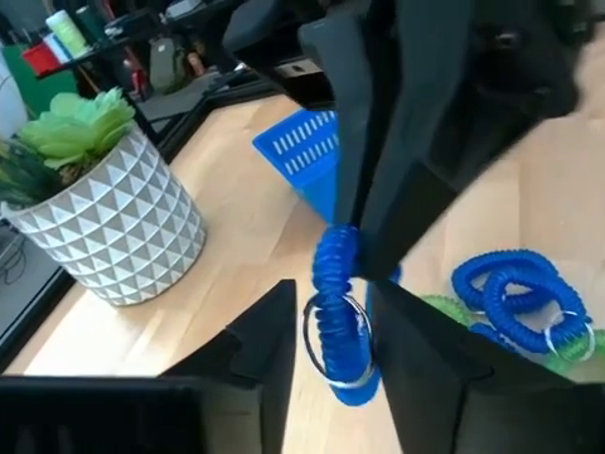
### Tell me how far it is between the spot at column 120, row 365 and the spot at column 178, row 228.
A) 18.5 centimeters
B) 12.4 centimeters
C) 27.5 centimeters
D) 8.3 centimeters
B

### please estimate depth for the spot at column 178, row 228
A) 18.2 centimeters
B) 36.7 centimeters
B

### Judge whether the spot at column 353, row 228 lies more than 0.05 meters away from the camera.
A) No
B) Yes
B

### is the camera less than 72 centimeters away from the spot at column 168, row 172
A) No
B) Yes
B

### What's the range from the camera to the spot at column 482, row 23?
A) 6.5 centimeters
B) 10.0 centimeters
B

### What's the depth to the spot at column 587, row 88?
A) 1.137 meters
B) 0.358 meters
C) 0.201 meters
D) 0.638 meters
B

